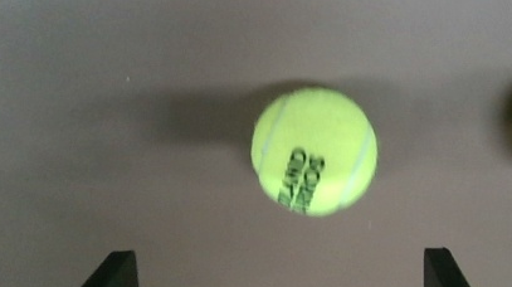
Q1. 4 cm of clearance, enough for the tennis ball at <315, 142>?
a) Yes
b) No
A1. b)

Q2. I'd like the distance from the camera to the tennis ball at <315, 142>.
a) 110 cm
b) 23 cm
c) 51 cm
d) 11 cm
A2. b)

